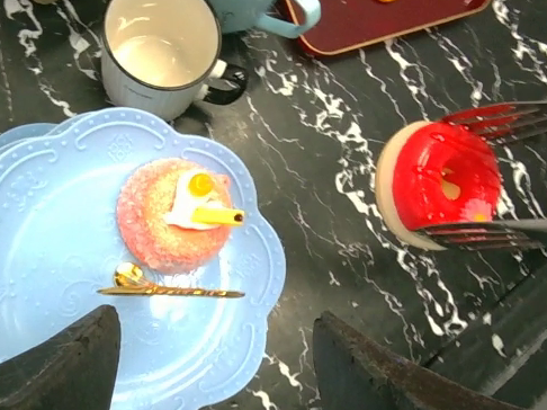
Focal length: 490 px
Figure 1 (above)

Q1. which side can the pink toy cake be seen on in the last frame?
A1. left

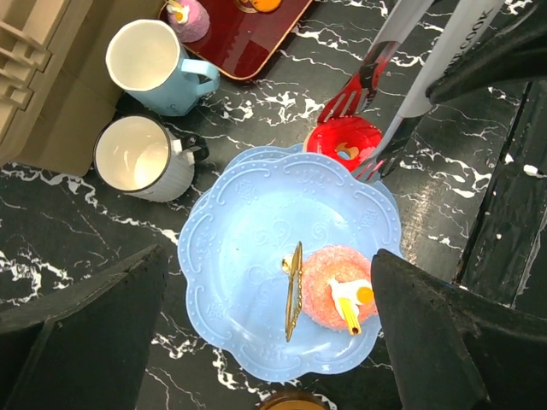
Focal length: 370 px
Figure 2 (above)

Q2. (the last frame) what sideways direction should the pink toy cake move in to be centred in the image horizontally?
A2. right

